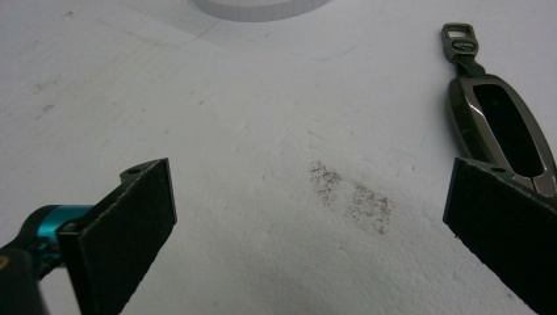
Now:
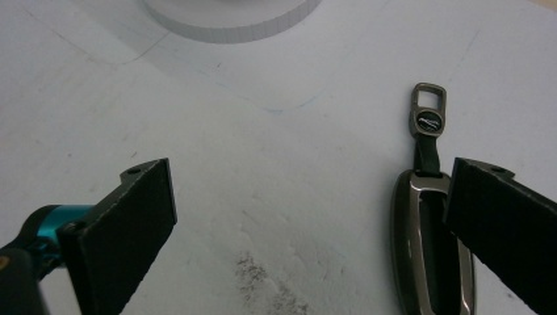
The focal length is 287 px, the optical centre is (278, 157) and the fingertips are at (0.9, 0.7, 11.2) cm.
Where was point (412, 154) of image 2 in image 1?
[454, 74]
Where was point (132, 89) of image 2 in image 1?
[193, 59]
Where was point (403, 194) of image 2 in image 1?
[457, 93]
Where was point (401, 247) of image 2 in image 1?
[469, 132]
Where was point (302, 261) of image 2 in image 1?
[373, 164]
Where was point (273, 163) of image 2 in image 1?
[329, 94]
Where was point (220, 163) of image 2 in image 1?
[280, 99]
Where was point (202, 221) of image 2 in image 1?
[272, 143]
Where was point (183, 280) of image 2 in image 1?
[260, 191]
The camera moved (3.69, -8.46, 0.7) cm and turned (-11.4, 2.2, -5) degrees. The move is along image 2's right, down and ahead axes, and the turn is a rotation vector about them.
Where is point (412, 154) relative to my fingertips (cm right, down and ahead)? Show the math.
In image 1: (454, 74)
Lens distortion: small
Without the rotation = (454, 74) rotated by (11.4, -2.2, 5) degrees = (461, 27)
Disparity in y = 27 - 154 = -127 px
Pixels from centre = 27 - 157 = -130 px
Depth = (focal length * move down - pixels from centre * move ahead) / disparity = (287 * (-8.46) - (-130) * 0.7) / (-127) = (-2428.02 - (-91)) / (-127) = -2337.02 / (-127) = 18.4 cm
Right of the camera = (x - centre x) * depth / focal length = (412 - 278) * 18.4 / 287 = 8.6 cm
Down from the camera = (y - centre y) * depth / focal length = (154 - 157) * 18.4 / 287 = -0.2 cm
Offset = (right, down, depth) - fingertips = (8.6, -0.2, 18.4) - (0.9, 0.7, 11.2) = (7.7, -0.9, 7.2) cm
Between the fingers? no
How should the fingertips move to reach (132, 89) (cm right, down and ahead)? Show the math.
In image 1: (193, 59)
Lens distortion: small
Without the rotation = (193, 59) rotated by (11.4, -2.2, 5) degrees = (184, -21)
Disparity in y = -21 - 89 = -110 px
Pixels from centre = -21 - 157 = -178 px
Depth = (focal length * move down - pixels from centre * move ahead) / disparity = (287 * (-8.46) - (-178) * 0.7) / (-110) = (-2428.02 - (-124.6)) / (-110) = -2303.42 / (-110) = 20.9 cm
Right of the camera = (x - centre x) * depth / focal length = (132 - 278) * 20.9 / 287 = -10.6 cm
Down from the camera = (y - centre y) * depth / focal length = (89 - 157) * 20.9 / 287 = -5.0 cm
Offset = (right, down, depth) - fingertips = (-10.6, -5.0, 20.9) - (0.9, 0.7, 11.2) = (-11.5, -5.7, 9.7) cm
Between the fingers? no
